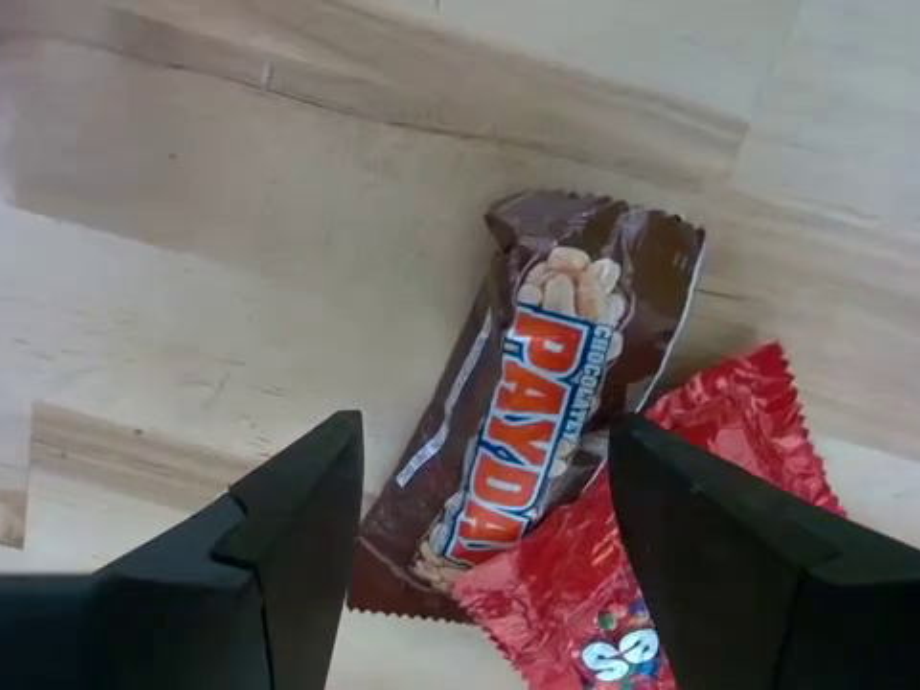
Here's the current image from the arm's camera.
Am I, at my fingertips, closer than 5 cm to the brown candy bar seen at (x=570, y=328)? Format: JSON
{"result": true}
distance left right from fingers to the red crinkly packet seen at (x=552, y=597), in cm? Format: JSON Positive means right.
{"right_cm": 1.3}
Quick one: in the hand's frame, is the red crinkly packet seen at (x=552, y=597) up or down from the tool line, and how far, in cm? Format: JSON Use signs: + is down.
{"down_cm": 4.3}
